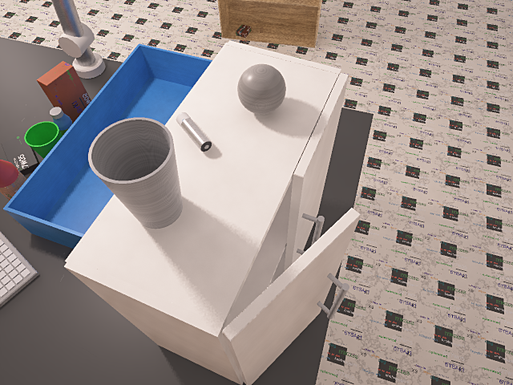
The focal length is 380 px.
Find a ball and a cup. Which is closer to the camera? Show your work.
Ball: at (261, 89), depth: about 49.2 cm
Cup: at (136, 160), depth: about 43.1 cm
Comparison: 43.1 < 49.2
Answer: cup
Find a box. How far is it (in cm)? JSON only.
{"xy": [21, 155], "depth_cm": 104.5}
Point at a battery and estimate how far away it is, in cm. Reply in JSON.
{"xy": [194, 131], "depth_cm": 50.6}
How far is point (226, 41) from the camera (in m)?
2.65
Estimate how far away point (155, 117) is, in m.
1.13
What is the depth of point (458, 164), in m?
2.04
